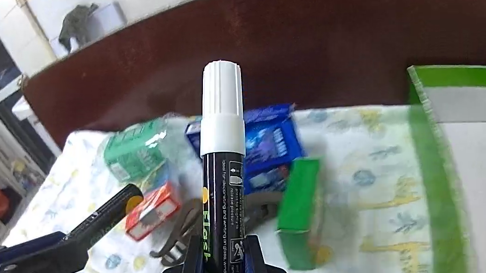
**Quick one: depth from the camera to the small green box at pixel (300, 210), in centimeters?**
Somewhere near 17.1 cm.

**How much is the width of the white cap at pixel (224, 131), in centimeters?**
My estimate is 1.6 cm.

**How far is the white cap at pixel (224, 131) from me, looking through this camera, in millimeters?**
It's 111 mm away.

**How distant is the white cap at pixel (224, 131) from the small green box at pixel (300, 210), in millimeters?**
That's roughly 86 mm.

